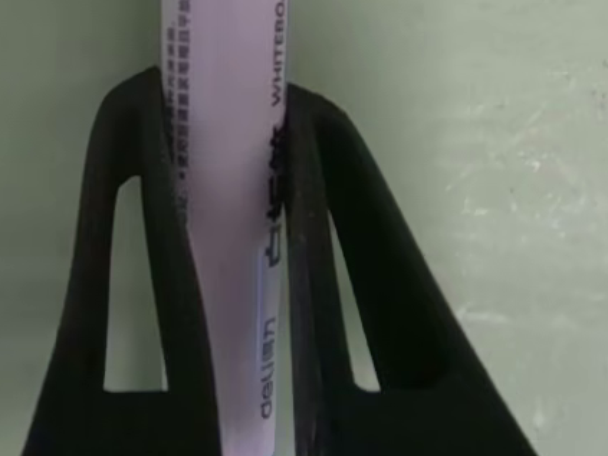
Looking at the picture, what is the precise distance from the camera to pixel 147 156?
0.109 metres

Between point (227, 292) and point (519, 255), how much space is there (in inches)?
1.85

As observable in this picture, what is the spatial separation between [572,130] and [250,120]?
0.050 meters

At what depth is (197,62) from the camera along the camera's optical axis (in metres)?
0.112

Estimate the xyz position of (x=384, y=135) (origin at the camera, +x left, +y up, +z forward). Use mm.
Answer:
(-11, 13, 135)

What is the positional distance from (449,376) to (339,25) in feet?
0.193

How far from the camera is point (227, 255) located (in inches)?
4.69

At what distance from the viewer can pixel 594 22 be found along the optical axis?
13.5cm

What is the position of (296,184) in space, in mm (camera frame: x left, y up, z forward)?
(1, 5, 110)

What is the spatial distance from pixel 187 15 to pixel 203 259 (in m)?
0.031

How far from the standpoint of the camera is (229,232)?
0.118 m

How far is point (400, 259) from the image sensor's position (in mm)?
100

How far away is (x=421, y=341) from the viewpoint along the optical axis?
0.306ft

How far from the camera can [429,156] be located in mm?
137

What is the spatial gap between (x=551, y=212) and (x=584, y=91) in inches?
0.71

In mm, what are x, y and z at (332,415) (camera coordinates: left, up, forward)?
(-2, -16, 83)

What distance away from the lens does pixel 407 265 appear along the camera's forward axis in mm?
99
